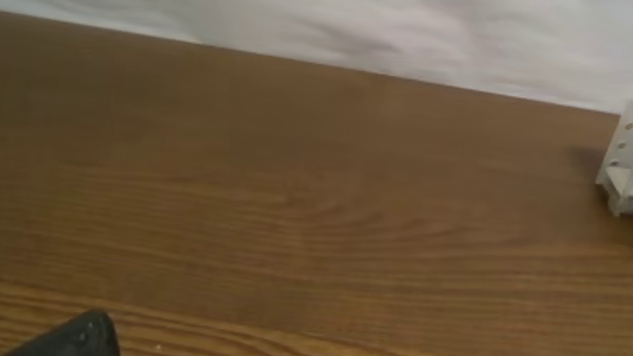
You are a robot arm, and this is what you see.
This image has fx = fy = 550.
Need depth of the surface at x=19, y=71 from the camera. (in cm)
56.1 cm
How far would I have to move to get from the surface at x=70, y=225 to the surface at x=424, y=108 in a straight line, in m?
0.347 m
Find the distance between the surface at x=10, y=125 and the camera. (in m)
0.477 m
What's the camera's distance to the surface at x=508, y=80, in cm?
60.3 cm
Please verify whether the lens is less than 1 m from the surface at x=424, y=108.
yes
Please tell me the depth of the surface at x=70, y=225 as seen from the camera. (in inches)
15.1 in
